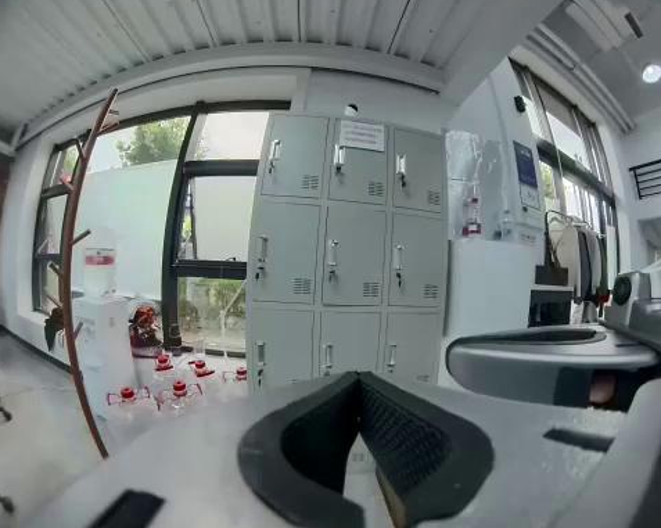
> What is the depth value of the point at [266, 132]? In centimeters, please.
~88.6 centimeters
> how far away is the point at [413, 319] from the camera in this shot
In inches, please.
~34.9 inches
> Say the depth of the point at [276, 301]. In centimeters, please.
~86.3 centimeters
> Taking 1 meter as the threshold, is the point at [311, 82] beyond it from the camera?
yes
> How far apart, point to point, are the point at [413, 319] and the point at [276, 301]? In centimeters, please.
~61.3 centimeters
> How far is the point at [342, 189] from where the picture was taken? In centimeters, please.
~89.2 centimeters
